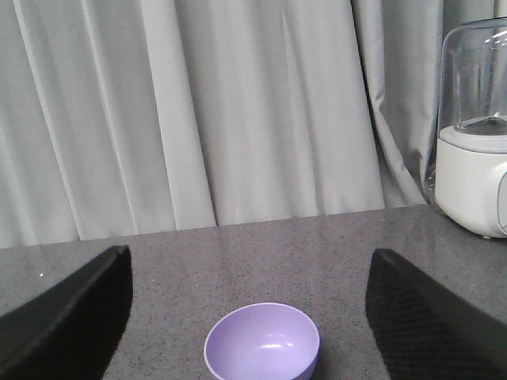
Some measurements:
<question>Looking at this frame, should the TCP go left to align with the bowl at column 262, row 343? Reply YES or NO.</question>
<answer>NO</answer>
